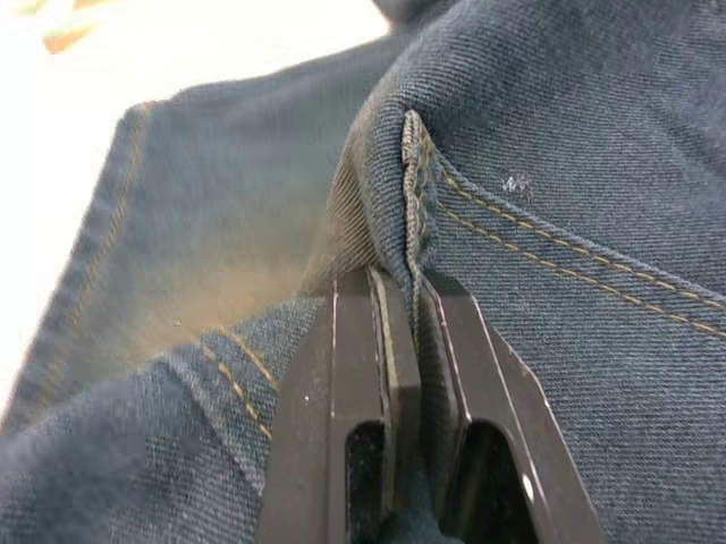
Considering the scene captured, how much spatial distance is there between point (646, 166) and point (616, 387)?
0.058 m

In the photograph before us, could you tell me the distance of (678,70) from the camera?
0.388 feet

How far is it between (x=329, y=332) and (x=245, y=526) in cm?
3.8

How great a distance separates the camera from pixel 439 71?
0.096 meters

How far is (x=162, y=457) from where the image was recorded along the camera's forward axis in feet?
0.276

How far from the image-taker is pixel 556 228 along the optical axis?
103 mm

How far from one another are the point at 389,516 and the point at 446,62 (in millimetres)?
88

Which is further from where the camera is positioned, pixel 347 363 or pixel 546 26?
pixel 546 26

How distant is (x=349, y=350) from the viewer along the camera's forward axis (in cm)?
6.6

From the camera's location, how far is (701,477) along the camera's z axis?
0.084 metres

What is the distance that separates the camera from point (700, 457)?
0.281ft

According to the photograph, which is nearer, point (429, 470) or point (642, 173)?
point (429, 470)

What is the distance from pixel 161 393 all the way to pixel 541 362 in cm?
7.9

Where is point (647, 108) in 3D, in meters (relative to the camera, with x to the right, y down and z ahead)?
(0.075, -0.043, 0.116)

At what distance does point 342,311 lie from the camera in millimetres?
72

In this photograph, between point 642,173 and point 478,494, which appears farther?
point 642,173

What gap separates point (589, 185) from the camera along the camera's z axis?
10.9 centimetres

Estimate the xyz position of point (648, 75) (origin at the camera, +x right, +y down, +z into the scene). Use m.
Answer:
(0.075, -0.052, 0.117)

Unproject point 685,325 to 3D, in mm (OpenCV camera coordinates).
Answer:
(73, 12, 99)

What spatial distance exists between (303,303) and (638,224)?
82 mm
